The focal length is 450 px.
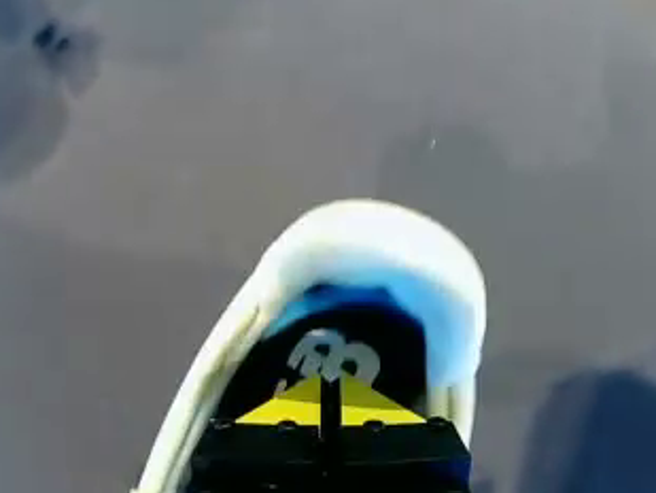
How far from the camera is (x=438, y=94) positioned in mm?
237

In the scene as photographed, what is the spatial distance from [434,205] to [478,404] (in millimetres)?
98

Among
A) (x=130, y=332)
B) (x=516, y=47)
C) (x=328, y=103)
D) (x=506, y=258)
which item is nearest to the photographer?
(x=130, y=332)

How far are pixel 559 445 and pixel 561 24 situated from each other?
0.924 feet

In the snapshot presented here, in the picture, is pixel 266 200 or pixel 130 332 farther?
pixel 266 200

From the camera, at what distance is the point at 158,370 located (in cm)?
18.1

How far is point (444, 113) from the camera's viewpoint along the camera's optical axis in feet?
0.763

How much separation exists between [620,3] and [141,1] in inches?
15.55

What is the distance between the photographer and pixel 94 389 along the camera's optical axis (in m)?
0.176

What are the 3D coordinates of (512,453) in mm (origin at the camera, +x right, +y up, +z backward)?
(84, -97, -178)

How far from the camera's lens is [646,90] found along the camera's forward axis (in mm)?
257

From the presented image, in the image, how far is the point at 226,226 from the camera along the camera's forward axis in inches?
8.05

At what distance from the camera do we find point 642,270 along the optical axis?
21.1 cm

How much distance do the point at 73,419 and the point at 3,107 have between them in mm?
195

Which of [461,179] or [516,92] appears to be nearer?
[461,179]

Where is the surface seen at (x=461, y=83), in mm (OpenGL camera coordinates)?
(78, 94, -241)

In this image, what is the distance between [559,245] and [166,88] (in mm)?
230

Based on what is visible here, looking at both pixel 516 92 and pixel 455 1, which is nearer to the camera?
pixel 516 92

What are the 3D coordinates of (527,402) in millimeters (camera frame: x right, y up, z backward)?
(93, -75, -186)

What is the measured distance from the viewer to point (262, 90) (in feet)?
0.756

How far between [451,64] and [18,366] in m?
0.290

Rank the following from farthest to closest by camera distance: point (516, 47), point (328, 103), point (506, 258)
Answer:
1. point (516, 47)
2. point (328, 103)
3. point (506, 258)

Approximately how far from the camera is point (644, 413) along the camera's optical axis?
185mm
